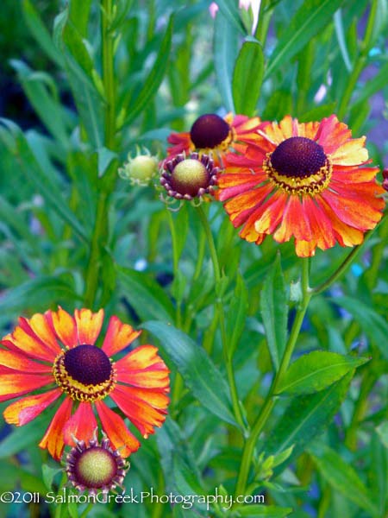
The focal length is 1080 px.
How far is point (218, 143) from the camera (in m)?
0.447
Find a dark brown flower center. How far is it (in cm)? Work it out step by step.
Location: (298, 157)
Endpoints: (271, 159), (326, 156)
Apparent size = √((326 − 271)² + (159 − 156)²) = 55 px
True size ≈ 2.0 cm
Depth = focal length × true size ÷ apparent size = 1080 × 2.0 ÷ 55 = 39.3 cm
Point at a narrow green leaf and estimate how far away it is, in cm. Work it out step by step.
Location: (275, 312)
Endpoints: (276, 369), (277, 255)
Apparent size = √((277 − 276)² + (369 − 255)²) = 114 px
True size ≈ 4.4 cm
Depth = focal length × true size ÷ apparent size = 1080 × 4.4 ÷ 114 = 41.7 cm
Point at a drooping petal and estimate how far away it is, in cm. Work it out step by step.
Location: (57, 430)
Endpoints: (50, 454), (67, 397)
Apparent size = √((67 − 50)² + (454 − 397)²) = 59 px
True size ≈ 2.0 cm
Depth = focal length × true size ÷ apparent size = 1080 × 2.0 ÷ 59 = 36.6 cm
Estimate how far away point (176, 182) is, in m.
0.396
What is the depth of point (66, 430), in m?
0.365
